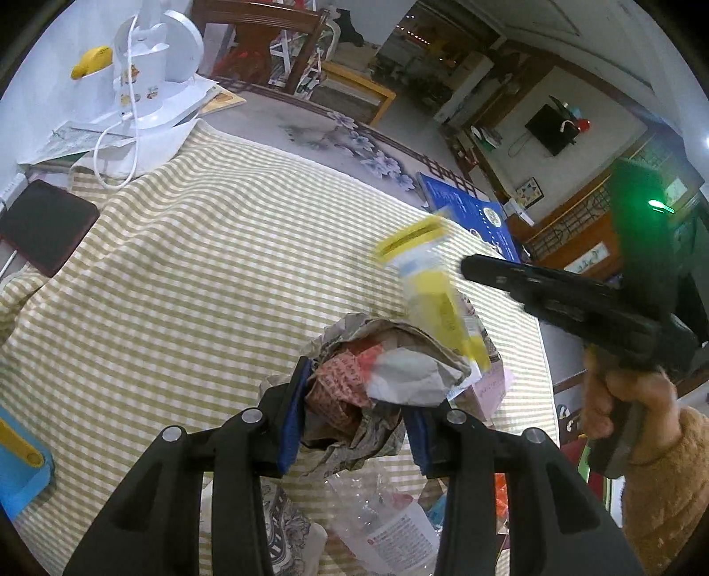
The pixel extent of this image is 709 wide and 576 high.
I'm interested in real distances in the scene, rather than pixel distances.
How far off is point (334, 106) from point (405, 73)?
398.1 centimetres

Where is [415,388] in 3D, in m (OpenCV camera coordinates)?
(0.019, 0.028, 0.080)

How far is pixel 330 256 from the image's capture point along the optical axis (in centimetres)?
27.3

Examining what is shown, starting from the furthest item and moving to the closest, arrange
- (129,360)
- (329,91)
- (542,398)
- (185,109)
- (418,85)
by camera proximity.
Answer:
(418,85)
(329,91)
(542,398)
(185,109)
(129,360)

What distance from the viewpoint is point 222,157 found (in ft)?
0.863

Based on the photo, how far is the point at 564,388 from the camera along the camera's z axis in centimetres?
63.9

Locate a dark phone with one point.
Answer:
(44, 226)

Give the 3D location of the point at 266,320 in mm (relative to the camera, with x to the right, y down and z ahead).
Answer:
(-71, 18, 210)

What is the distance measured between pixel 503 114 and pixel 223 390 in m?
4.331

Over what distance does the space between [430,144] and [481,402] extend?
3397 millimetres

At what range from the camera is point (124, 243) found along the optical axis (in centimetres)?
16.3

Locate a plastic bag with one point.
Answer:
(390, 532)

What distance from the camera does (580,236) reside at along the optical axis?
174.7 cm

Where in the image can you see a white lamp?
(151, 67)

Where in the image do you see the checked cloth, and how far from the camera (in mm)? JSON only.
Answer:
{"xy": [200, 266], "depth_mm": 201}

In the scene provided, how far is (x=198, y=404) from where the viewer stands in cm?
15.6

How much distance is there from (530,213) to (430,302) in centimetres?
292.5

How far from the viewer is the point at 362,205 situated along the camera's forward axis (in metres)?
0.340

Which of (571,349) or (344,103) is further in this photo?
(571,349)

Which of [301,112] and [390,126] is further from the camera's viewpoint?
[390,126]

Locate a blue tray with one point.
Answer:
(22,465)

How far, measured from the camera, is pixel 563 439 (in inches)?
23.29
